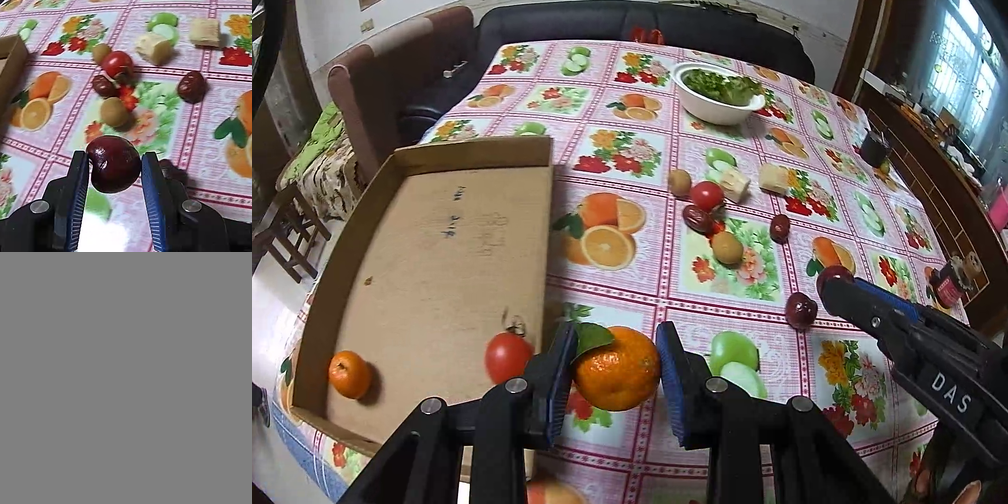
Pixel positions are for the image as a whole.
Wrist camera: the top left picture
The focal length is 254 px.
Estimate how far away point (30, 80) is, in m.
0.326
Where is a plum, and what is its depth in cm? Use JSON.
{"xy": [113, 169], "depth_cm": 11.7}
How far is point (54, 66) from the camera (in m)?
0.327
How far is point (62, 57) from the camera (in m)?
0.336
